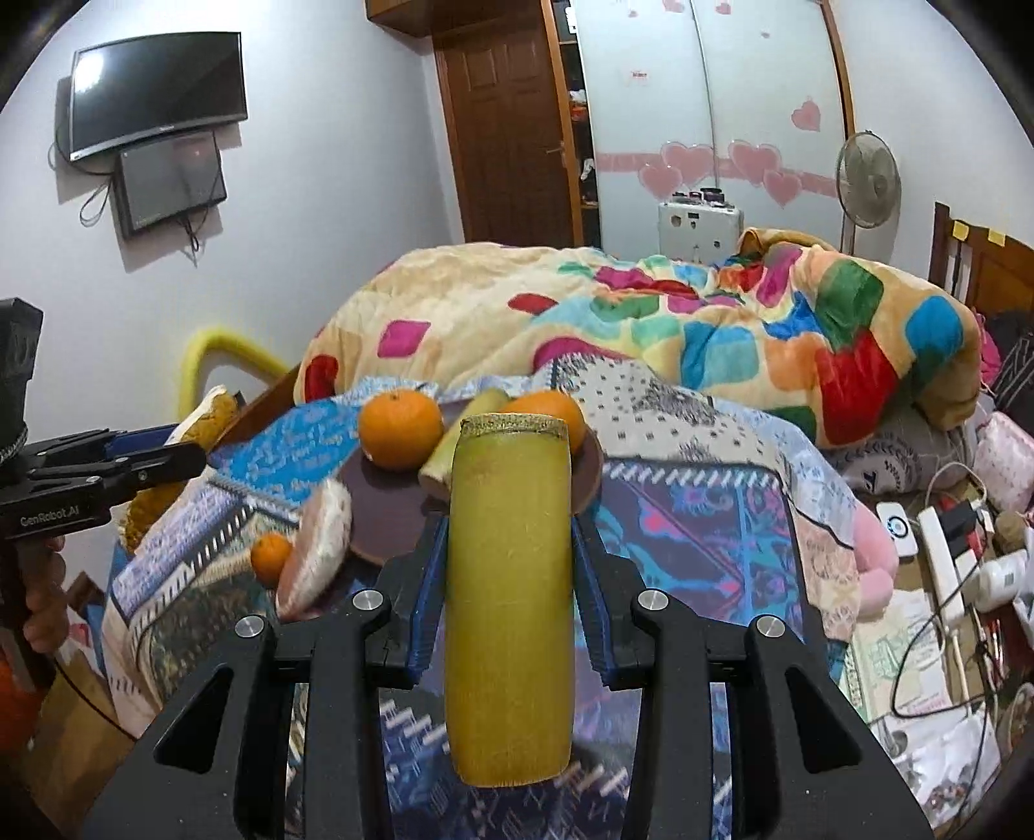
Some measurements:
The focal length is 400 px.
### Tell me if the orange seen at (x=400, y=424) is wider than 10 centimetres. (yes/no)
no

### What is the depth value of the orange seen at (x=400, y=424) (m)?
0.28 metres

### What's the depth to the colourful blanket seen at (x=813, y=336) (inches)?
18 inches

